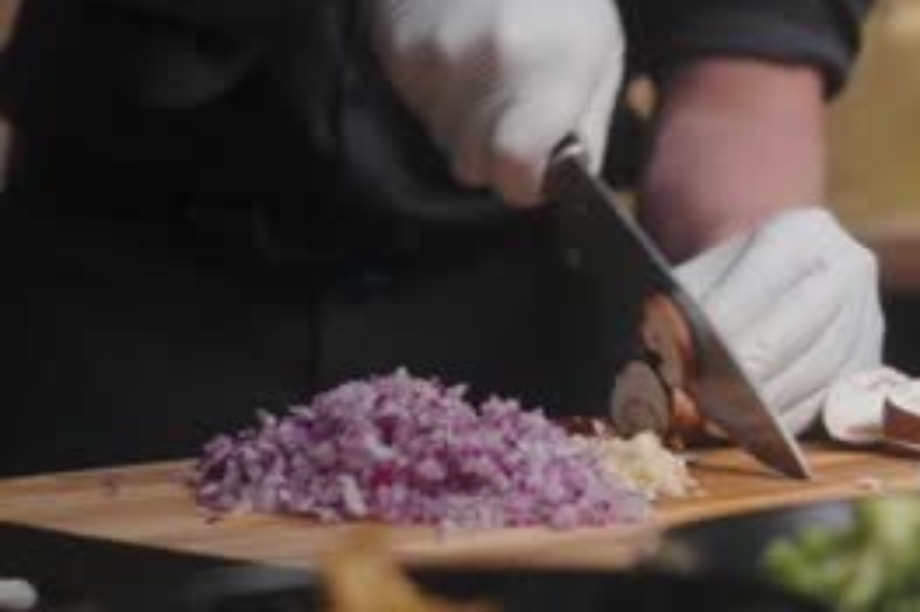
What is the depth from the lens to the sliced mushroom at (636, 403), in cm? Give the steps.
Edge pixels: (640, 360), (640, 433)
Actual size across the line of sight: about 3.4 cm
Size in the image = 433 - 360 = 73 px
Focal length: about 3430 px
Depth = focal length * actual size / size in the image = 3430 * 3.4 / 73 = 159.8 cm
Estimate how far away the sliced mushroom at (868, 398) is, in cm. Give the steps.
Edge pixels: (880, 366), (844, 443)
Actual size across the line of sight: about 4.1 cm
Size in the image = sqrt((880 - 844)^2 + (443 - 366)^2) = 85 px
Depth = focal length * actual size / size in the image = 3430 * 4.1 / 85 = 165.4 cm
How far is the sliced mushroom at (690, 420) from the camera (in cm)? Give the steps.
Edge pixels: (680, 388), (680, 451)
Actual size across the line of sight: about 2.8 cm
Size in the image = 451 - 388 = 63 px
Depth = focal length * actual size / size in the image = 3430 * 2.8 / 63 = 152.4 cm
